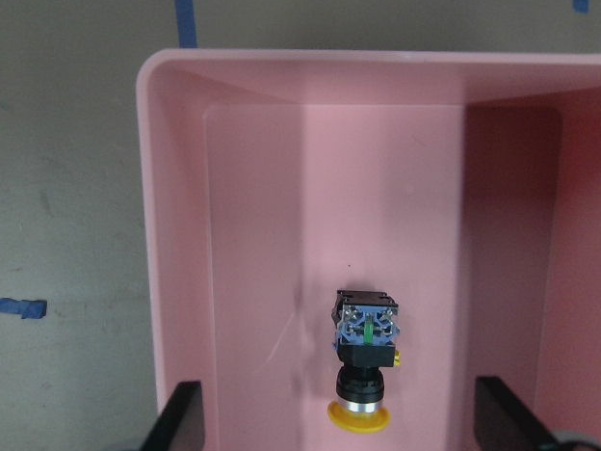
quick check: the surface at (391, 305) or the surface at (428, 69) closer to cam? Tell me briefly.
Looks like the surface at (428, 69).

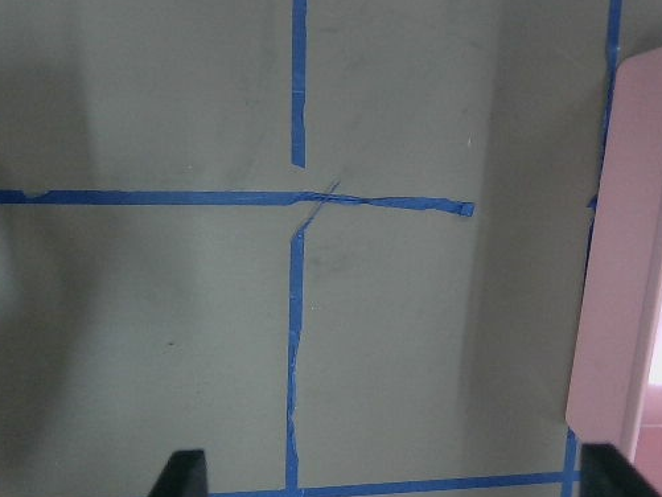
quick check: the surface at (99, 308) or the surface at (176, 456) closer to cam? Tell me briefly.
Looks like the surface at (176, 456).

